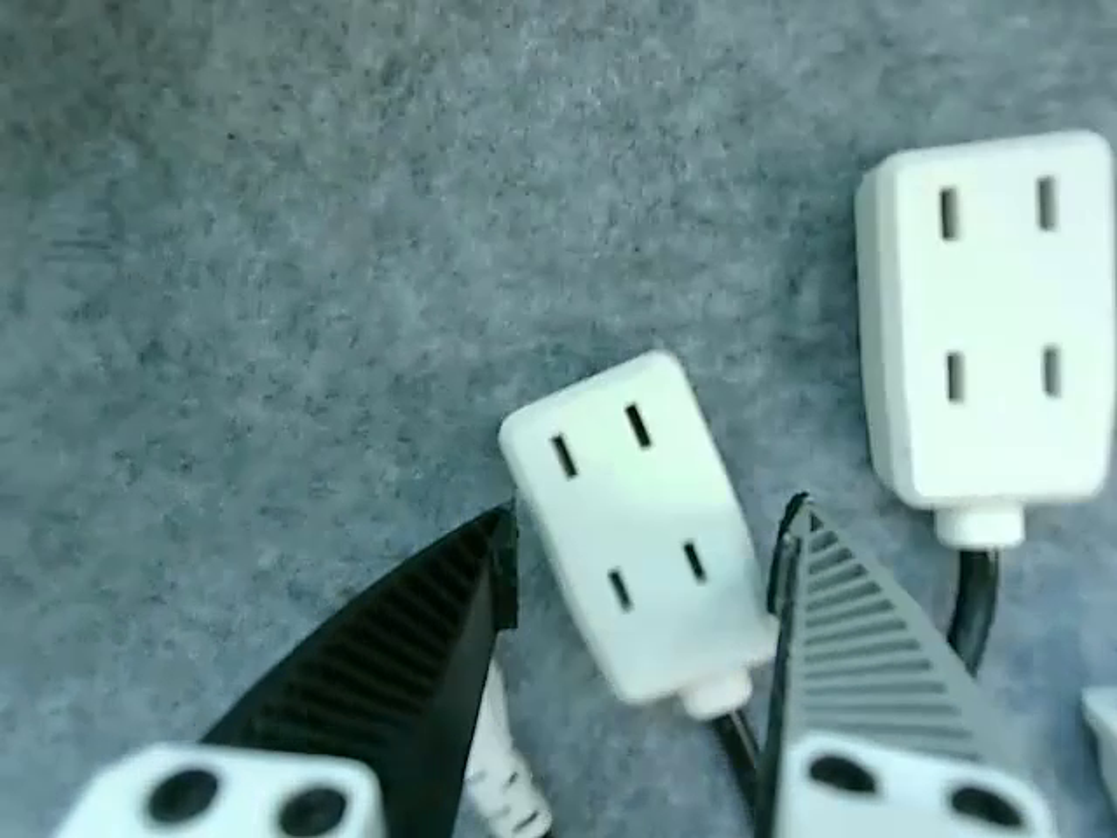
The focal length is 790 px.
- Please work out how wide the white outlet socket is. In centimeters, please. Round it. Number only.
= 3
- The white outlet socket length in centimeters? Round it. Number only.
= 6
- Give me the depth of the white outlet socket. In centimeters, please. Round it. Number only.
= 12
